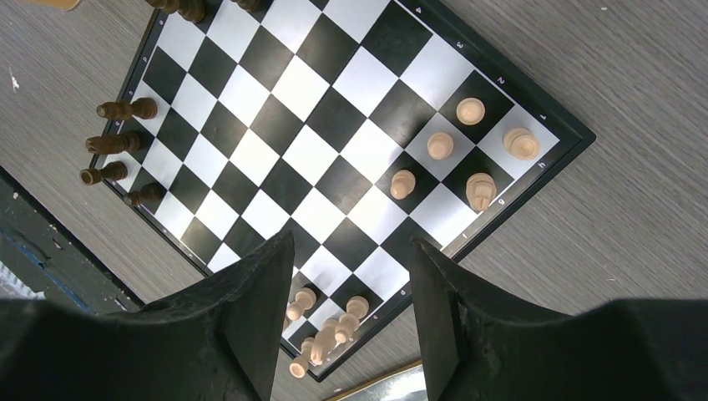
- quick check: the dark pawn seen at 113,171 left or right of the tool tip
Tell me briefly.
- The dark pawn seen at 113,171? left.
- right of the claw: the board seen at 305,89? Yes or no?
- no
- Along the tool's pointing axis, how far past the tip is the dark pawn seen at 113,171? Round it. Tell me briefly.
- Roughly 13 cm ahead of the tips.
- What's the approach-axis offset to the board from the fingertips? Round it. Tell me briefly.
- Looks like 13 cm.
